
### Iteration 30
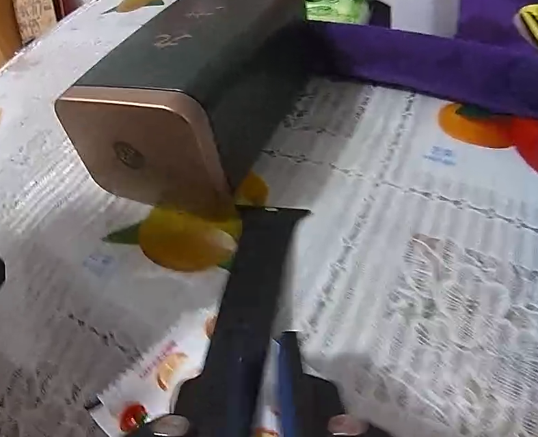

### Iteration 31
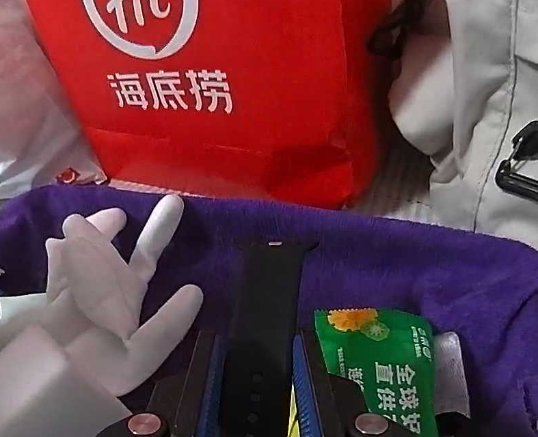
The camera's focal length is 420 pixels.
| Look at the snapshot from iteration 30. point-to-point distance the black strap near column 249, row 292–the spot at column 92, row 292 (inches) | 2.8 |
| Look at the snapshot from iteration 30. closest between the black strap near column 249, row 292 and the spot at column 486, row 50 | black strap near column 249, row 292 |
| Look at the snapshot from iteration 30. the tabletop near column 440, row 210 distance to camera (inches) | 6.9 |
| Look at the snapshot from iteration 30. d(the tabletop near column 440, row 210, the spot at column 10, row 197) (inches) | 9.3 |
